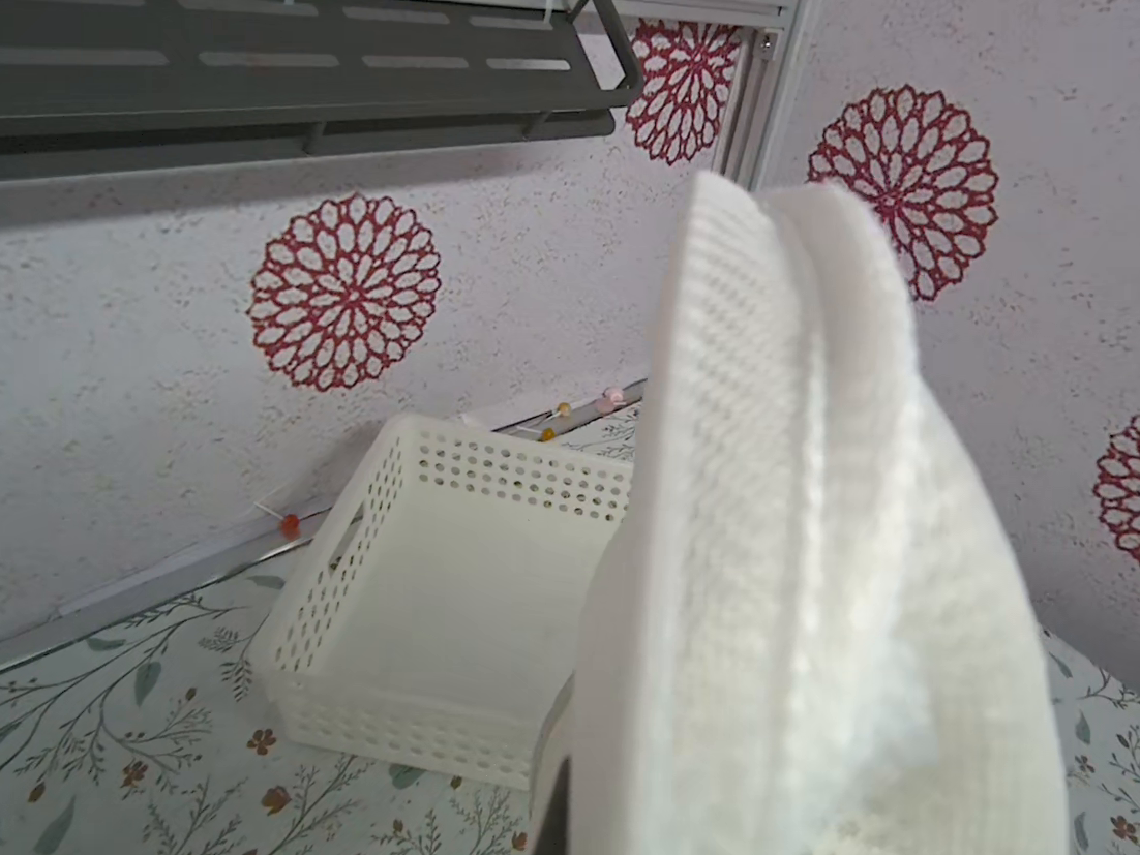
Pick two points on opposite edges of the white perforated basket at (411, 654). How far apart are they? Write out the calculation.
Actual size ≈ 26.6 cm
Edge pixels: (379, 758), (488, 433)
Size in the image = √((488 − 379)² + (758 − 433)²) = 343 px
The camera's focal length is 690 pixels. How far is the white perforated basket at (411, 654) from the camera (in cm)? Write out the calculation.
Distance = focal length × actual size / size in the image = 690 × 26.6 / 343 = 53.5 cm
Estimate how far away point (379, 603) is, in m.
0.535
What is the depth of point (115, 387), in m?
0.487
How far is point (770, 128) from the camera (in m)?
0.781
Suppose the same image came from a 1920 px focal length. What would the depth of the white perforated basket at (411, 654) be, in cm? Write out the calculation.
Distance = focal length × actual size / size in the image = 1920 × 26.6 / 343 = 148.9 cm
